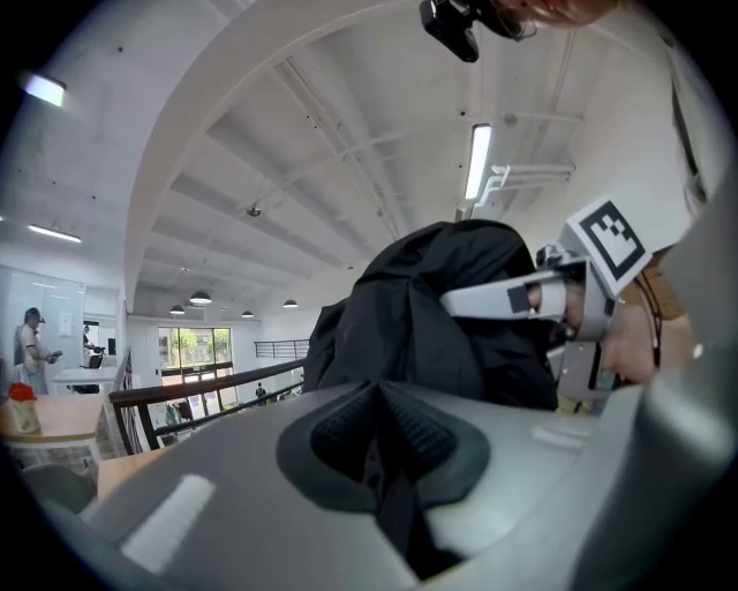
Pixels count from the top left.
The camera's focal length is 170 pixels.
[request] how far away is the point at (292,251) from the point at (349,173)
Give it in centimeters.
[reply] 314.1 centimeters.
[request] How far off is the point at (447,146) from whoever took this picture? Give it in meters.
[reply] 1.891 meters.
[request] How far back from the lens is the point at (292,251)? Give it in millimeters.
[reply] 4642 millimeters.
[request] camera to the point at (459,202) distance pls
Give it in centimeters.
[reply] 243.8 centimeters.
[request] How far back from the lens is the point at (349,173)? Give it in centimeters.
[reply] 224.3 centimeters.
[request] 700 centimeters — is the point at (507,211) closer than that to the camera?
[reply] Yes.
